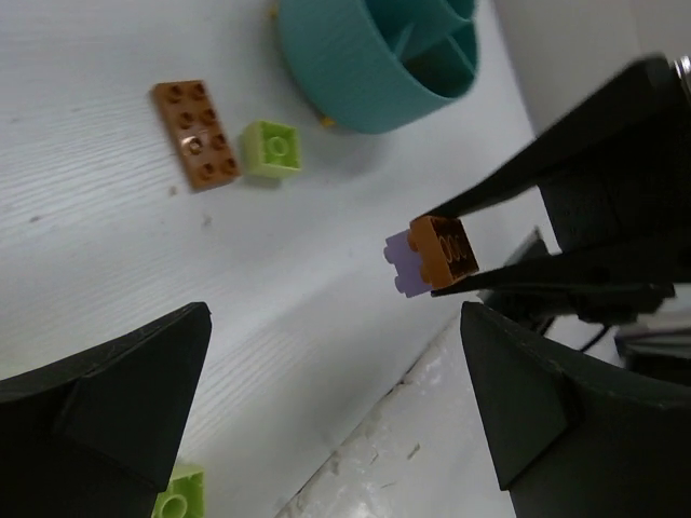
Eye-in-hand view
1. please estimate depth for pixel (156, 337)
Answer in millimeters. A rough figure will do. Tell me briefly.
Estimated at 110 mm.
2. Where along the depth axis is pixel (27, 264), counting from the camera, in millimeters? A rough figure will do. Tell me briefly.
Approximately 197 mm.
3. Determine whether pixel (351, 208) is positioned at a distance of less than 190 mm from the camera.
no
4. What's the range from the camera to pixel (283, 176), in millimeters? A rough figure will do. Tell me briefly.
About 298 mm from the camera.
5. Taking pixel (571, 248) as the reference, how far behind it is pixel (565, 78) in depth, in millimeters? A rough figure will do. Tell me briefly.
439 mm, approximately.
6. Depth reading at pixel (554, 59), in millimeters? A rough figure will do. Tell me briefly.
Around 656 mm.
